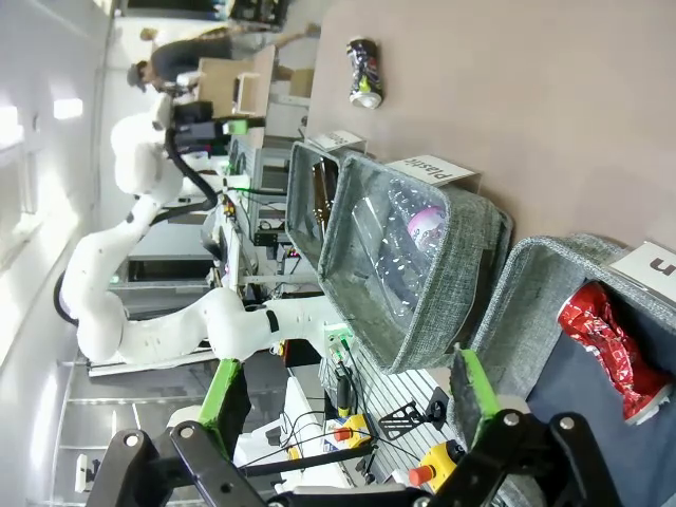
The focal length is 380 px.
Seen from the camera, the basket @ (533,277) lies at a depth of 33 cm.
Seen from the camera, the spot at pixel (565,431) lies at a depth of 9 cm.
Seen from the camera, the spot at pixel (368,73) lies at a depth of 62 cm.
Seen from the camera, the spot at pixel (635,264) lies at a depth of 22 cm.
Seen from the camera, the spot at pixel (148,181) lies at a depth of 72 cm.
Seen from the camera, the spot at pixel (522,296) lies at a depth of 34 cm.
